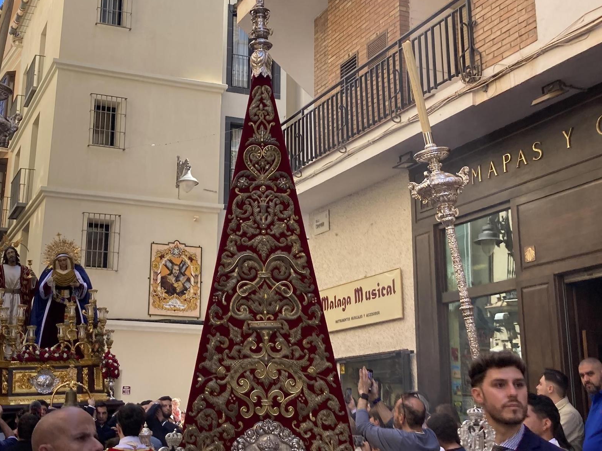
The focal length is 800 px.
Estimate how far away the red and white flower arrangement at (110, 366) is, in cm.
711.3
